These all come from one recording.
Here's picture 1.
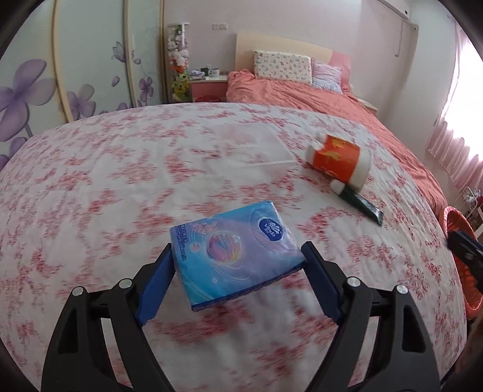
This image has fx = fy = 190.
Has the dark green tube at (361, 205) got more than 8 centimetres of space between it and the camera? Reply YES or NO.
YES.
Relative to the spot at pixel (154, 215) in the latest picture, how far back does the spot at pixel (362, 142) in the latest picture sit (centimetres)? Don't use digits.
Fifteen centimetres.
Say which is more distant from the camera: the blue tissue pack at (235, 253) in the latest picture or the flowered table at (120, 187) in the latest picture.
The flowered table.
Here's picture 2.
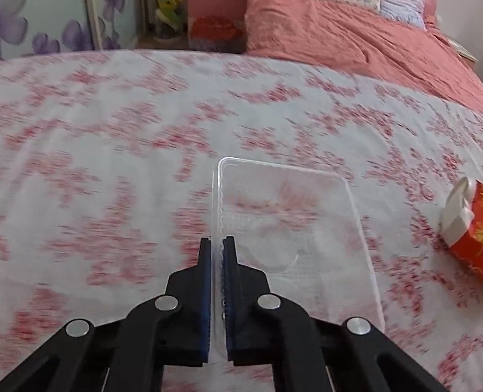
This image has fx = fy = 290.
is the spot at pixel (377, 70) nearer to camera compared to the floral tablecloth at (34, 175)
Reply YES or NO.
NO.
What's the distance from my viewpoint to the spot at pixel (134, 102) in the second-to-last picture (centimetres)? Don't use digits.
One hundred thirty-four centimetres.
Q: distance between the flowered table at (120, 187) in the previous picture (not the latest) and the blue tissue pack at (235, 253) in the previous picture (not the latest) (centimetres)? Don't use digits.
Seventeen centimetres.
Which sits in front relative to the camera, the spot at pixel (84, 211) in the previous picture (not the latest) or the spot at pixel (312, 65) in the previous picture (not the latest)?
The spot at pixel (84, 211) in the previous picture (not the latest).
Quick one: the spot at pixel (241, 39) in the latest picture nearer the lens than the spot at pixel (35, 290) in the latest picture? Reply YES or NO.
NO.
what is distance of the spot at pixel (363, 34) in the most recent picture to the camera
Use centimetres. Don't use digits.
One hundred twenty-one centimetres.
